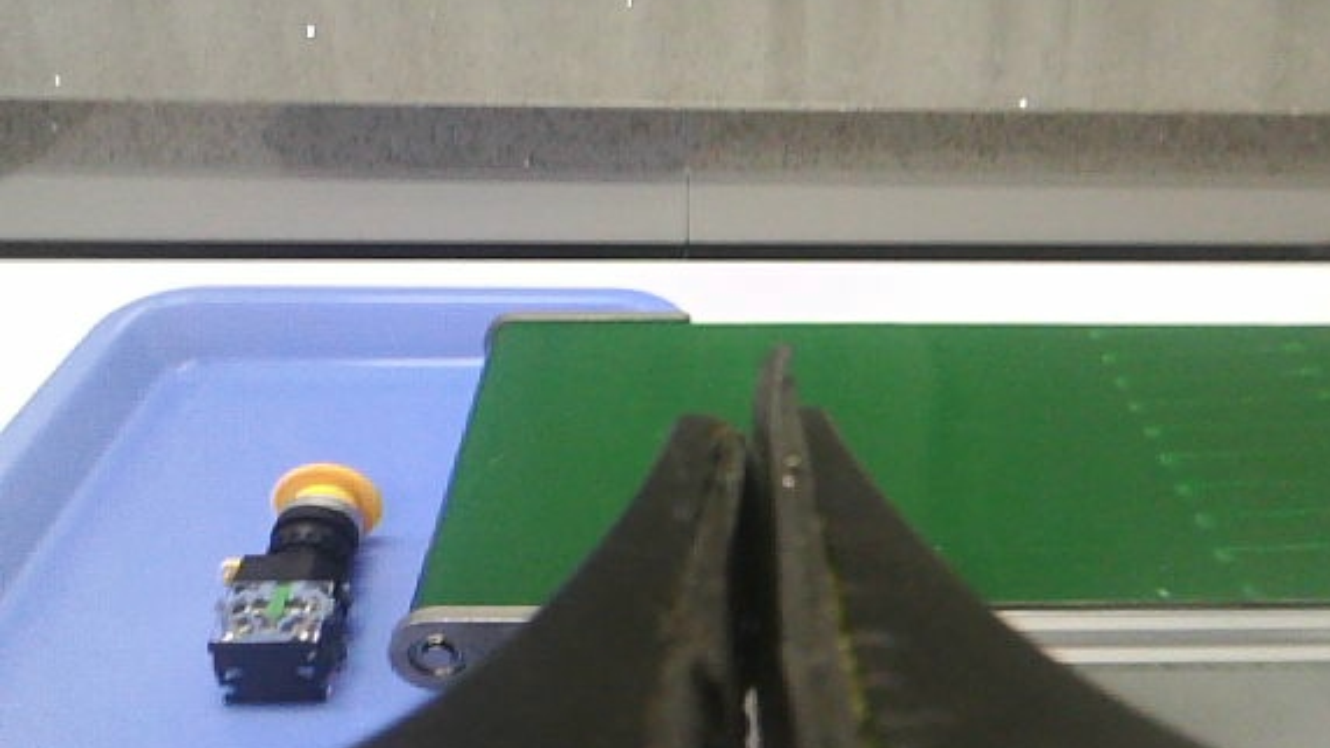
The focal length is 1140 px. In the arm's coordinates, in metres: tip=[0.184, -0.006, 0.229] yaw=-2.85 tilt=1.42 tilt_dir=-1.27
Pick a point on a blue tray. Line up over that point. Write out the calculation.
Blue tray: pixel (103, 413)
Spot straight below the gripper: below the image
Offset right in the image: about -0.253 m
Offset up in the image: about 0.293 m
Image right, in the arm's axes = (cos(yaw), sin(yaw)) = (cos(-2.85), sin(-2.85)) = (-0.958, -0.287)
Image up, in the arm's axes = (-sin(yaw), cos(yaw)) = (0.287, -0.958)
Move = offset right * image right + offset up * image up = -0.253 * (-0.958, -0.287) + 0.293 * (0.287, -0.958) = (0.326, -0.208) m
Target = tip + move = (0.184, -0.006) + (0.326, -0.208) = (0.510, -0.214) m
Distance to move = sqrt(0.326^2 + (-0.208)^2) = 0.387 m
Lined up already (within 0.02 m)? 0.387 >= 0.02, so no
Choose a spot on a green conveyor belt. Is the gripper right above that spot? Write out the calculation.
Green conveyor belt: pixel (979, 450)
Spot straight below the gripper: below the image
Offset right in the image: about 0.085 m
Offset up in the image: about 0.215 m
Image right, in the arm's axes = (cos(yaw), sin(yaw)) = (cos(-2.85), sin(-2.85)) = (-0.958, -0.287)
Image up, in the arm's axes = (-sin(yaw), cos(yaw)) = (0.287, -0.958)
Move = offset right * image right + offset up * image up = 0.085 * (-0.958, -0.287) + 0.215 * (0.287, -0.958) = (-0.020, -0.230) m
Target = tip + move = (0.184, -0.006) + (-0.020, -0.230) = (0.164, -0.236) m
Distance to move = sqrt((-0.020)^2 + (-0.230)^2) = 0.231 m
Lined up (within 0.02 m)? 0.231 >= 0.02, so no
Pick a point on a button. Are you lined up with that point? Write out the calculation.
Button: pixel (289, 583)
Spot straight below the gripper: below the image
Offset right in the image: about -0.138 m
Offset up in the image: about 0.184 m
Image right, in the arm's axes = (cos(yaw), sin(yaw)) = (cos(-2.85), sin(-2.85)) = (-0.958, -0.287)
Image up, in the arm's axes = (-sin(yaw), cos(yaw)) = (0.287, -0.958)
Move = offset right * image right + offset up * image up = -0.138 * (-0.958, -0.287) + 0.184 * (0.287, -0.958) = (0.185, -0.137) m
Target = tip + move = (0.184, -0.006) + (0.185, -0.137) = (0.369, -0.143) m
Distance to move = sqrt(0.185^2 + (-0.137)^2) = 0.230 m
Lined up (within 0.02 m)? 0.230 >= 0.02, so no
